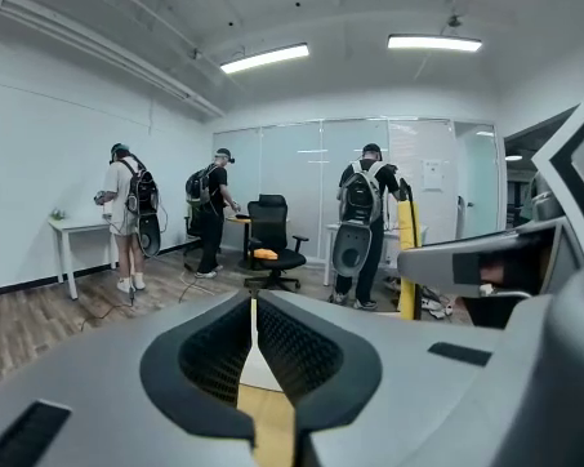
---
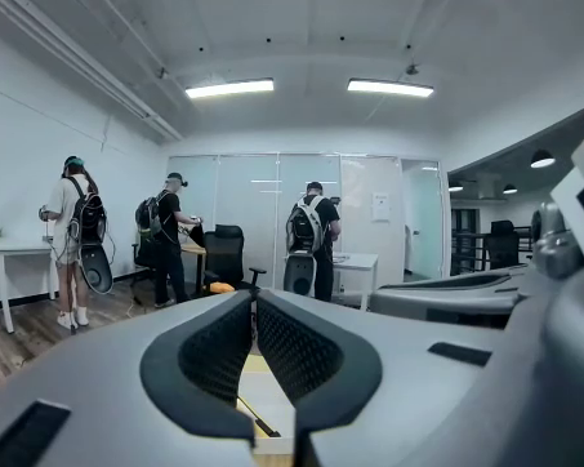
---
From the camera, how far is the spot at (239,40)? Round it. 6 ft
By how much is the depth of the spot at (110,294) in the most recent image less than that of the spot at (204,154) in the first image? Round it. 5 ft
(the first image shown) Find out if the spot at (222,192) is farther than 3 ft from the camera yes
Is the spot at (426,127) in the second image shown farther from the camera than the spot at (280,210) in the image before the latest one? yes
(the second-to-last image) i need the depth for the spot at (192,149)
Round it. 10 ft
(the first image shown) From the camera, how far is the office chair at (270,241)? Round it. 7 ft
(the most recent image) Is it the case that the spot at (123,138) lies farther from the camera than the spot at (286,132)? no
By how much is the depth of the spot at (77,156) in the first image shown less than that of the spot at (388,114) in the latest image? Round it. 6 ft
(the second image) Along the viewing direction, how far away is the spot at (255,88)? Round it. 6 ft
